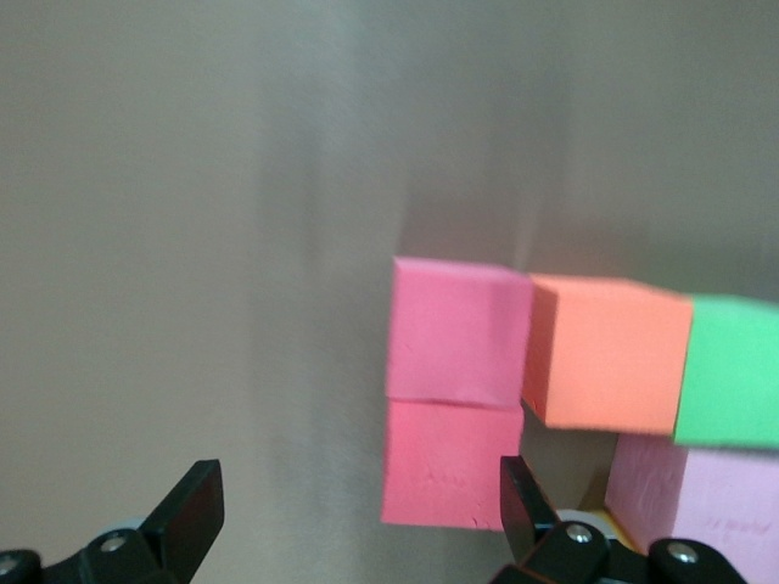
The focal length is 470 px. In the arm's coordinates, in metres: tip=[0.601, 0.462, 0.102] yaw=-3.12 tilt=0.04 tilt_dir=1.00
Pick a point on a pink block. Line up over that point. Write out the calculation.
Pink block: pixel (444, 450)
Going straight down, the gripper lands at: (375, 372)
Gap right in the image ≈ 0.033 m
Gap up in the image ≈ -0.017 m
Image right, in the arm's axes = (cos(yaw), sin(yaw)) = (cos(-3.12), sin(-3.12)) = (-1.000, -0.022)
Image up, in the arm's axes = (-sin(yaw), cos(yaw)) = (0.022, -1.000)
Move = gap right * image right + gap up * image up = 0.033 * (-1.000, -0.022) + (-0.017) * (0.022, -1.000) = (-0.033, 0.016) m
Goal = tip + move = (0.601, 0.462) + (-0.033, 0.016) = (0.568, 0.478) m
Distance to move = sqrt((-0.033)^2 + 0.016^2) = 0.037 m
Lined up to begin with (within 0.02 m)? 0.037 >= 0.02, so no
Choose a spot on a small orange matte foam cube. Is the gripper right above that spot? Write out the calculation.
Small orange matte foam cube: pixel (606, 349)
Going straight down, the gripper lands at: (375, 372)
Gap right in the image ≈ 0.102 m
Gap up in the image ≈ 0.029 m
Image right, in the arm's axes = (cos(yaw), sin(yaw)) = (cos(-3.12), sin(-3.12)) = (-1.000, -0.022)
Image up, in the arm's axes = (-sin(yaw), cos(yaw)) = (0.022, -1.000)
Move = gap right * image right + gap up * image up = 0.102 * (-1.000, -0.022) + 0.029 * (0.022, -1.000) = (-0.101, -0.031) m
Goal = tip + move = (0.601, 0.462) + (-0.101, -0.031) = (0.500, 0.431) m
Distance to move = sqrt((-0.101)^2 + (-0.031)^2) = 0.106 m
Lined up (within 0.02 m)? 0.106 >= 0.02, so no
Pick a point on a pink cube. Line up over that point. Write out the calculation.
Pink cube: pixel (715, 498)
Going straight down, the gripper lands at: (375, 372)
Gap right in the image ≈ 0.158 m
Gap up in the image ≈ -0.044 m
Image right, in the arm's axes = (cos(yaw), sin(yaw)) = (cos(-3.12), sin(-3.12)) = (-1.000, -0.022)
Image up, in the arm's axes = (-sin(yaw), cos(yaw)) = (0.022, -1.000)
Move = gap right * image right + gap up * image up = 0.158 * (-1.000, -0.022) + (-0.044) * (0.022, -1.000) = (-0.159, 0.041) m
Goal = tip + move = (0.601, 0.462) + (-0.159, 0.041) = (0.442, 0.503) m
Distance to move = sqrt((-0.159)^2 + 0.041^2) = 0.164 m
Lined up to begin with (within 0.02 m)? 0.164 >= 0.02, so no
